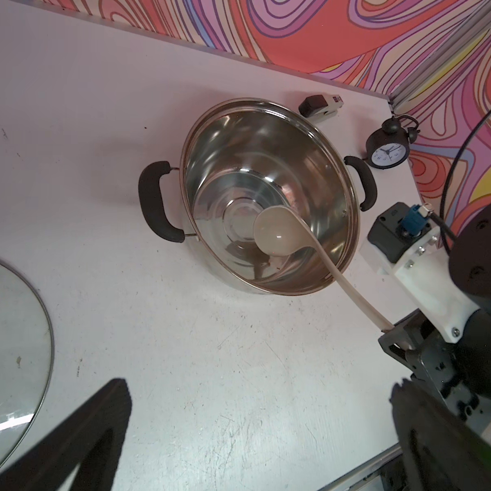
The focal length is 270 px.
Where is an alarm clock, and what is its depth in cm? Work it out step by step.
Position in the image: (388, 144)
Edges: (379, 129), (407, 156)
Apparent size = √((407 − 379)² + (156 − 129)²) = 39 px
True size ≈ 8.7 cm
Depth = focal length × true size ÷ apparent size = 270 × 8.7 ÷ 39 = 60.2 cm
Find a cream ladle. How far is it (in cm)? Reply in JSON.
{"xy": [281, 230], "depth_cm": 40.5}
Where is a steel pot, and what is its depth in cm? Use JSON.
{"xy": [259, 159], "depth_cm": 45.0}
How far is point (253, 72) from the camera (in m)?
0.574
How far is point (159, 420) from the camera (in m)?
0.327
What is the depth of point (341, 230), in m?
0.415
